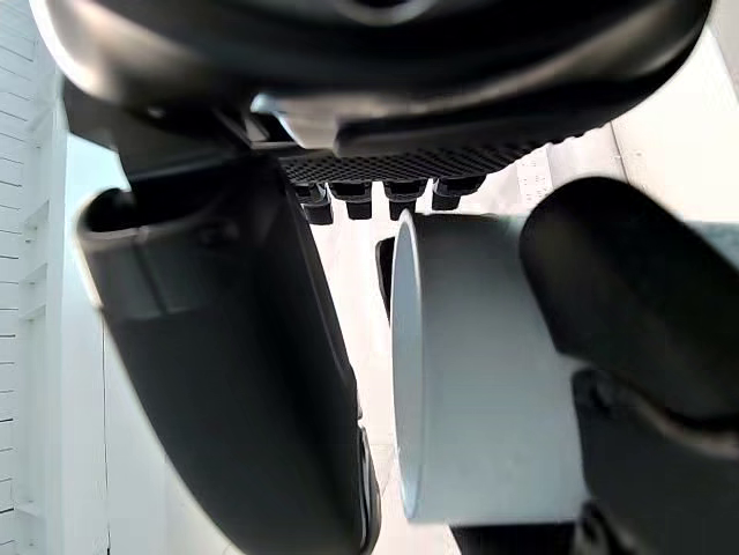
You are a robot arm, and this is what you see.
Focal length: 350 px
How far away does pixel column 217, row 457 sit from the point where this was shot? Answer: 57mm
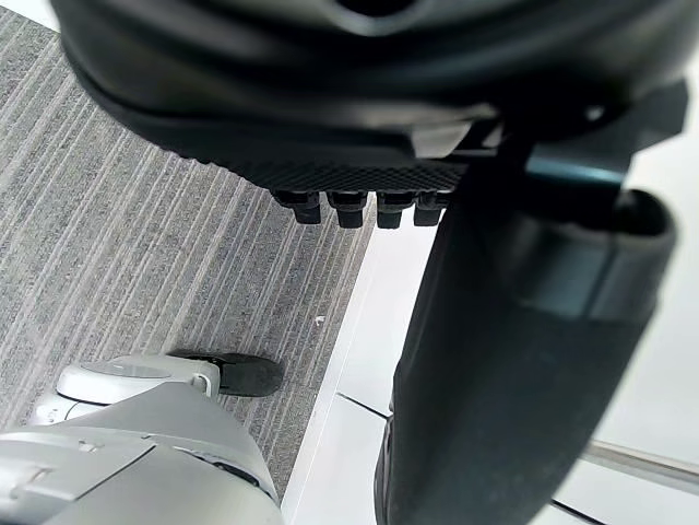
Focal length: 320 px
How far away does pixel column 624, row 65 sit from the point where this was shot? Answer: 44mm
